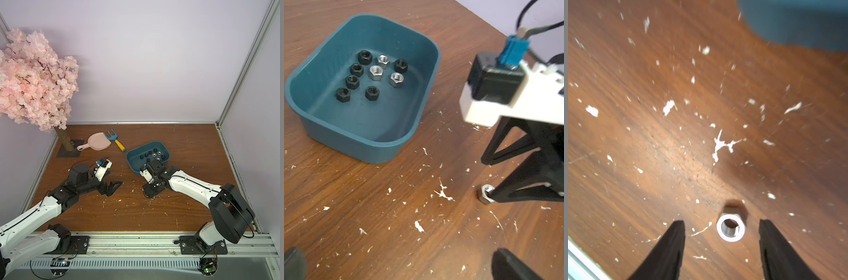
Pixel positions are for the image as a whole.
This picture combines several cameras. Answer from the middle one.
> Forward gap along the gripper's axis between gripper tips and the teal storage box near (351, 141) (mm)? Roughly is fine. Leave out the unit.
136
> Do I correct left or right to get aligned with the teal storage box near (351, 141)?
left
